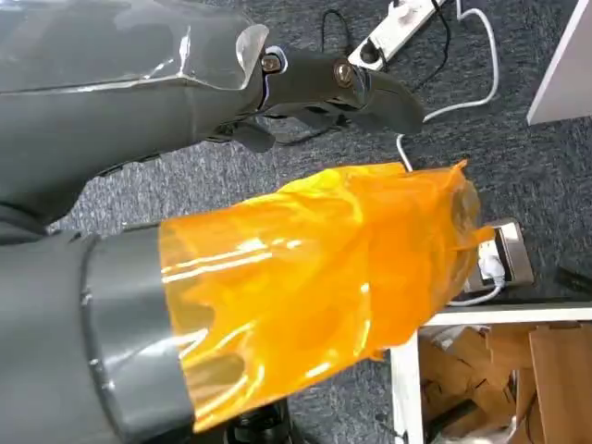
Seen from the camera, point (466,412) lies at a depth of 60.3 centimetres.
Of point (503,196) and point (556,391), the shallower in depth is point (556,391).
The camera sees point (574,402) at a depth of 56.7 centimetres.
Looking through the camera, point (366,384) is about 68.4 centimetres away.
